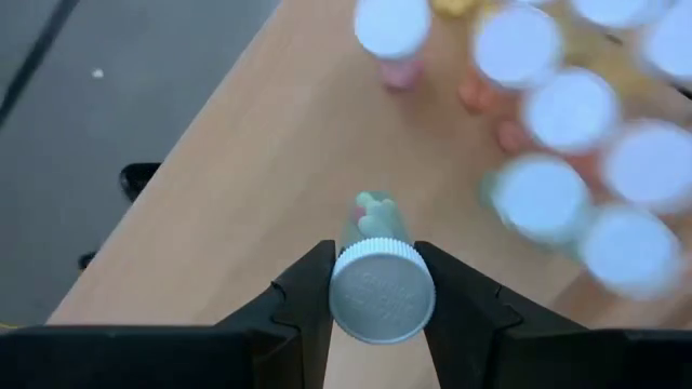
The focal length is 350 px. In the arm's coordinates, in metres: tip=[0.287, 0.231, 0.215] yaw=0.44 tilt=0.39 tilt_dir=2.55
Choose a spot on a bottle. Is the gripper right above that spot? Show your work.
Bottle: at (378, 286)
Where the gripper would land: (380, 258)
Offset right in the image ~ 0.004 m
Offset up in the image ~ -0.002 m
Image right, in the arm's axes = (cos(yaw), sin(yaw)) = (cos(0.44), sin(0.44)) = (0.905, 0.426)
Image up, in the arm's axes = (-sin(yaw), cos(yaw)) = (-0.426, 0.905)
Move = offset right * image right + offset up * image up = 0.004 * (0.905, 0.426) + (-0.002) * (-0.426, 0.905) = (0.004, 0.000) m
Goal = tip + move = (0.287, 0.231) + (0.004, 0.000) = (0.291, 0.231) m
Distance to move = sqrt(0.004**2 + 0.000**2) = 0.004 m
Lined up (within 0.02 m)? 0.004 < 0.02, so yes
